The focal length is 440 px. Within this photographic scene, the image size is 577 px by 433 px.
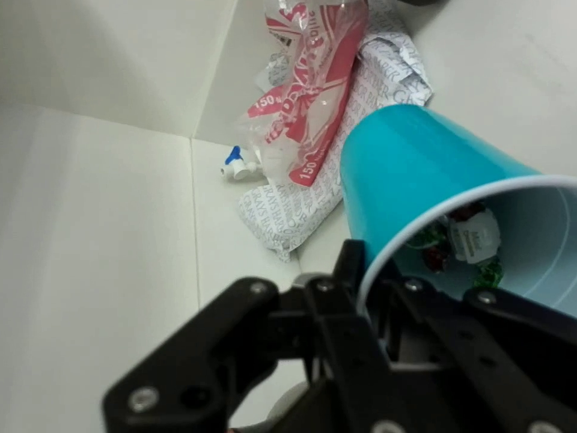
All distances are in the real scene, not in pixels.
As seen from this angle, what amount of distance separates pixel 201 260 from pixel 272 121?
9.94 inches

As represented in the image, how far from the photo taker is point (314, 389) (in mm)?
87

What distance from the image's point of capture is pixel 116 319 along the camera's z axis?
21.70 inches

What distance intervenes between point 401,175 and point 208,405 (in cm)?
10.3

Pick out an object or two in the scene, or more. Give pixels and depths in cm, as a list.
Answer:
- cup (417, 156): 15.7 cm
- plastic bag (308, 90): 50.9 cm

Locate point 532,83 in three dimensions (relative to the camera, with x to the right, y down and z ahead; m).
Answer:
(0.182, -0.099, 0.335)

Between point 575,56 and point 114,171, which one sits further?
point 114,171

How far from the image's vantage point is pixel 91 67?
2.300 feet

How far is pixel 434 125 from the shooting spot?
0.18 metres

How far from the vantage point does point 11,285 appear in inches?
20.38

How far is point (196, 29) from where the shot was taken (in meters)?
0.69

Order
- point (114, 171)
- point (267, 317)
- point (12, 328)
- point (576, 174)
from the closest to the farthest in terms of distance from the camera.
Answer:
point (267, 317) → point (576, 174) → point (12, 328) → point (114, 171)

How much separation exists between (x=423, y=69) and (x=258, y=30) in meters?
0.35

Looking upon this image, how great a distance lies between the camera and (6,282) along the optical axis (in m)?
0.52

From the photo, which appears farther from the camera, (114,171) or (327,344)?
(114,171)

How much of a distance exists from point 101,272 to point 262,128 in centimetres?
28.9

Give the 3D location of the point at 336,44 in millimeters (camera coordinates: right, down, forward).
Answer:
(52, -187, 482)

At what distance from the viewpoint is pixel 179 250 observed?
0.67 m
